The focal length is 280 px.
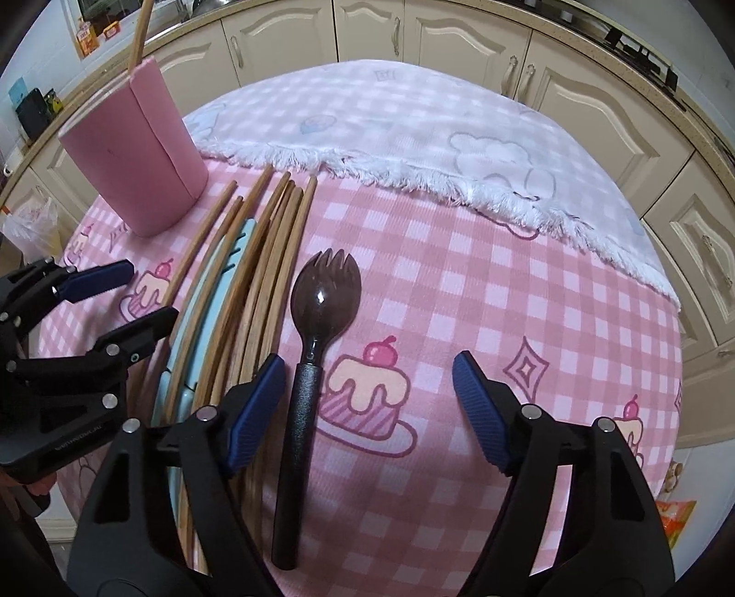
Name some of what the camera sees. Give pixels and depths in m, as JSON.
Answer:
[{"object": "spork", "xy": [317, 317], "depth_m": 0.126}]

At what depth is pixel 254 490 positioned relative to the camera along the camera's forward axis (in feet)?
0.301

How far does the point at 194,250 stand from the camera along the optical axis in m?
0.150

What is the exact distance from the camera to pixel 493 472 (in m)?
0.097

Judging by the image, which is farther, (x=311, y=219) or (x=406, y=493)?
(x=311, y=219)

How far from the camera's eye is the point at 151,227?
15.4 centimetres

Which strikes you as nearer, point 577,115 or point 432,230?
point 432,230

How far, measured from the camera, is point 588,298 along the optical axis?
5.14 inches

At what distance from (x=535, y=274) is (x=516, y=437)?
0.101 meters

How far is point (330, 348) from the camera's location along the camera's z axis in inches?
4.95

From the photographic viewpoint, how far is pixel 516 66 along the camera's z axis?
0.435 metres

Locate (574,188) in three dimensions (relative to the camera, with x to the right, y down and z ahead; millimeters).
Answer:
(153, -71, 164)

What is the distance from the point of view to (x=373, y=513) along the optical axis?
0.091 m

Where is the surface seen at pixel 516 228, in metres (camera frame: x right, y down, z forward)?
(0.087, -0.033, 0.152)

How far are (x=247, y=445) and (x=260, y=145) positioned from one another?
7.93 inches

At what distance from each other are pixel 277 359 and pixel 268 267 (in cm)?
5.2

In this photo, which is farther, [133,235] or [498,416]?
[133,235]

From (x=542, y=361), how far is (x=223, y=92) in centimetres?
116.8
